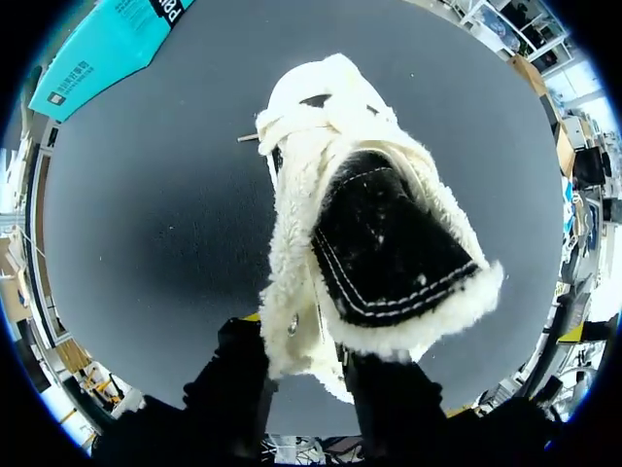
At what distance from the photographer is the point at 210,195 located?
152mm

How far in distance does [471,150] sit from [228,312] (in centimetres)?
29.1

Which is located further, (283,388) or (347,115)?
(283,388)

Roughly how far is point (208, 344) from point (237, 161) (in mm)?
170

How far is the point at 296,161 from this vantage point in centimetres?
7.3

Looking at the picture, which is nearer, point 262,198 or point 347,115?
point 347,115

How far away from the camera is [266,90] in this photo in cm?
15.1

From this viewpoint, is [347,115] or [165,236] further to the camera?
[165,236]

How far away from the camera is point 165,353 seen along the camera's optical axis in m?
0.153

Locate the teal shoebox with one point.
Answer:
[98, 50]

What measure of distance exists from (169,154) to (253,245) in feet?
0.393

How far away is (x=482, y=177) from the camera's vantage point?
0.163 meters

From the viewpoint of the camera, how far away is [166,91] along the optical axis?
144mm

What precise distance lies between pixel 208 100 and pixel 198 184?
0.084 m

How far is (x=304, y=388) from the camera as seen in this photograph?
0.526 ft

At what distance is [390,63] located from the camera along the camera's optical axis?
0.155 metres

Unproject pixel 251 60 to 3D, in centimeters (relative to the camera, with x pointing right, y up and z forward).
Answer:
(-6.2, 16.8, 14.8)

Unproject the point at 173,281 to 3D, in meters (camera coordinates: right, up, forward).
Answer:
(-0.128, -0.049, 0.152)
